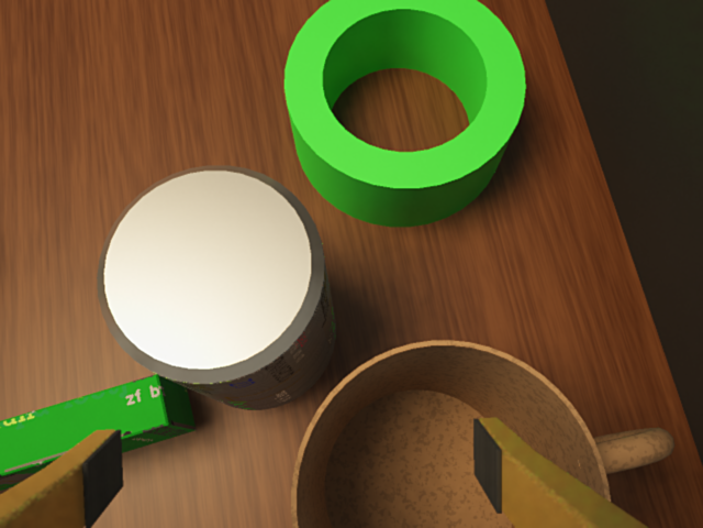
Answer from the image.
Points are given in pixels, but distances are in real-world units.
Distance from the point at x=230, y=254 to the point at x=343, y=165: 0.094 m
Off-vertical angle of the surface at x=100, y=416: 90°
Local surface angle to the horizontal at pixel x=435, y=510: 0°
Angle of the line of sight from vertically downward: 17°
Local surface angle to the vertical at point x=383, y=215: 0°
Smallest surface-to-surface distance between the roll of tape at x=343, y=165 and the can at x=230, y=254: 0.037 m
